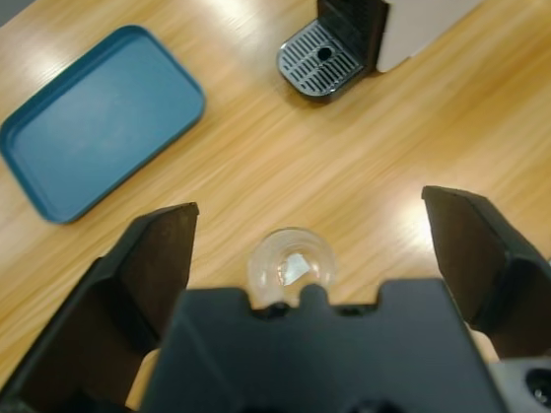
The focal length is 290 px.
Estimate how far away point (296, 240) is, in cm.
32.5
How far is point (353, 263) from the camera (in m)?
0.320
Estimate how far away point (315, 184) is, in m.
0.337
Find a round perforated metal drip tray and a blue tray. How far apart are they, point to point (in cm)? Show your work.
Round perforated metal drip tray: at (315, 63), depth ≈ 33.4 cm
Blue tray: at (125, 100), depth ≈ 36.5 cm
Gap in the image plane ≈ 23.9 cm
Depth gap = 36.5 - 33.4 = 3.1 cm
Straight-line distance = √(gap in the image plane² + depth gap²) = √(23.9² + 3.1²) = 24.1 cm
